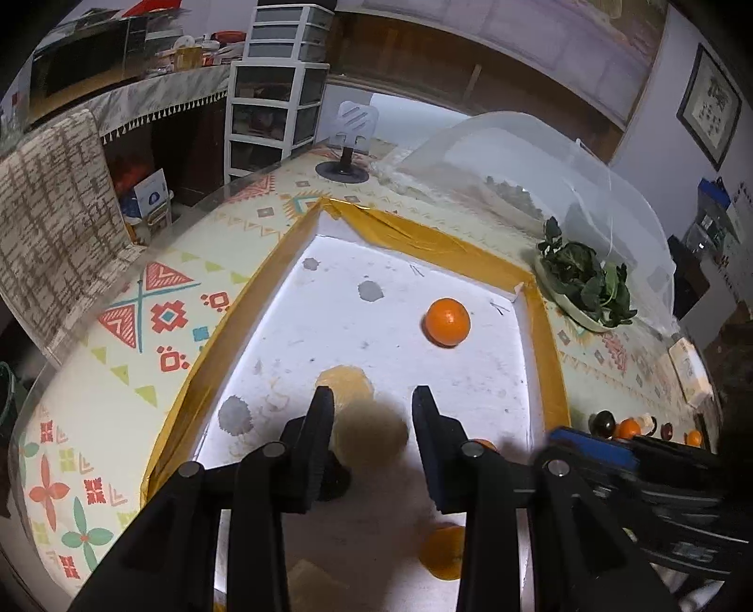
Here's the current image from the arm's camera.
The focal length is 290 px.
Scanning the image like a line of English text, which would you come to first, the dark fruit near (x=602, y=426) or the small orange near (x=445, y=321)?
The small orange.
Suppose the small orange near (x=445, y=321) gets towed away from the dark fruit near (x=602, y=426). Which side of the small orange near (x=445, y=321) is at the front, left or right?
Left.
